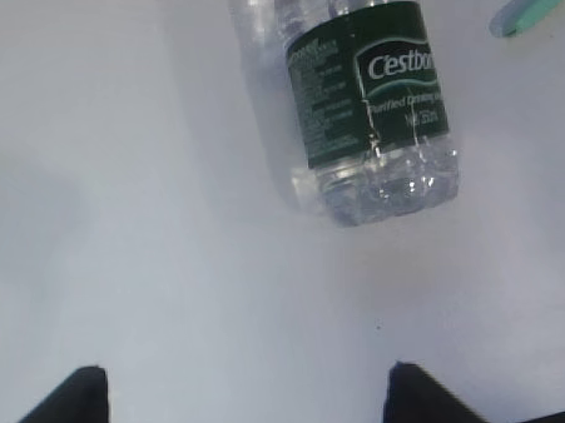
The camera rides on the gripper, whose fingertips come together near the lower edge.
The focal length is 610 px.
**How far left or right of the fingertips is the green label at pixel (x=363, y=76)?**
right 4.7 centimeters

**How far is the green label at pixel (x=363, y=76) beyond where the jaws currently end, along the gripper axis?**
14.9 centimeters

